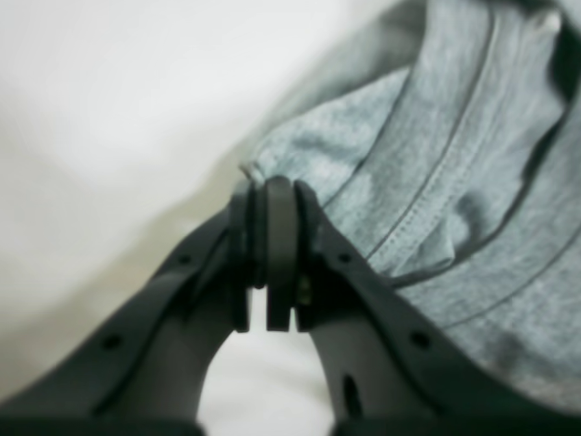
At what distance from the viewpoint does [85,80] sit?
0.689 ft

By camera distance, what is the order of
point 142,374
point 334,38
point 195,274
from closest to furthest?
point 142,374
point 195,274
point 334,38

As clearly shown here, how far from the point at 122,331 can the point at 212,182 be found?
0.464ft

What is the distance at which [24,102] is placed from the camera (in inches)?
8.69

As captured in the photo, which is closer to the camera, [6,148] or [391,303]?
[391,303]

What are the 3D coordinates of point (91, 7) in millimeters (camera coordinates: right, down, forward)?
(-120, -127, 206)

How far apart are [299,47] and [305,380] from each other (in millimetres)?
177

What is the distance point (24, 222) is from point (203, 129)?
14.4cm

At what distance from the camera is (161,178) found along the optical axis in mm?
203

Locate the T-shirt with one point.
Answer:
[496, 182]

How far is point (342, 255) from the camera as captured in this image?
8.7cm

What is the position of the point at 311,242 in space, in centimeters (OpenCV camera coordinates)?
(0.5, 0.6, 9.0)

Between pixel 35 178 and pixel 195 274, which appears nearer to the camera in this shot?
pixel 195 274

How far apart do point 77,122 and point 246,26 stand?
4.73 inches

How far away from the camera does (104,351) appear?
58mm

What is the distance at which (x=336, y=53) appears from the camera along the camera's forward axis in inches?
6.98

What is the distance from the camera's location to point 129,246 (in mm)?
210

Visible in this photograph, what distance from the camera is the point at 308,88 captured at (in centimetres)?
18.1
